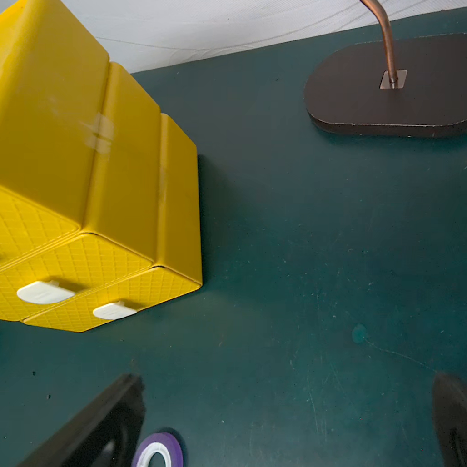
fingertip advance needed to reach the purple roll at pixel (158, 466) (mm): 98
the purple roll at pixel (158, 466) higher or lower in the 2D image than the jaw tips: lower
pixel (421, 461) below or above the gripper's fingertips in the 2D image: below
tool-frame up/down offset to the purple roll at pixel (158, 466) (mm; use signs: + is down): 228
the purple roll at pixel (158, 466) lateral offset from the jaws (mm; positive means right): -115
